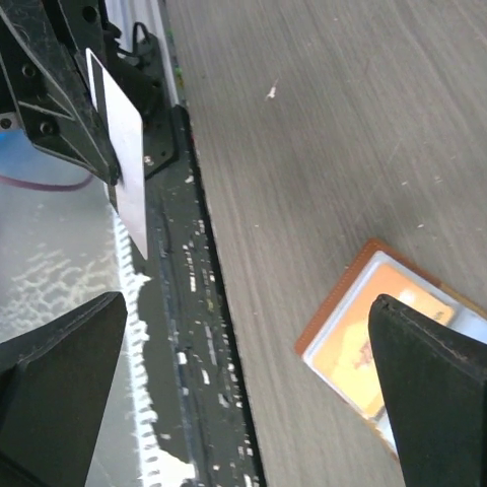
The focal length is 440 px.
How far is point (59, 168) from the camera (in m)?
0.628
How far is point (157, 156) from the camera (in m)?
0.481
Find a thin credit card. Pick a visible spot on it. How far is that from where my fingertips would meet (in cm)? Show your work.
Where the fingertips would meet: at (243, 302), depth ≈ 14.9 cm
Thin credit card: at (119, 112), depth ≈ 17.6 cm
Ahead = object depth − fingertip depth = 17.6 − 14.9 = 2.7 cm
Right of the fingertips ≈ -5.1 cm
Down from the fingertips ≈ -7.3 cm
Distance = √(ahead² + right² + down²) = √(2.7² + (-5.1)² + (-7.3)²) = 9.3 cm
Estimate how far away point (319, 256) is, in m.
0.341
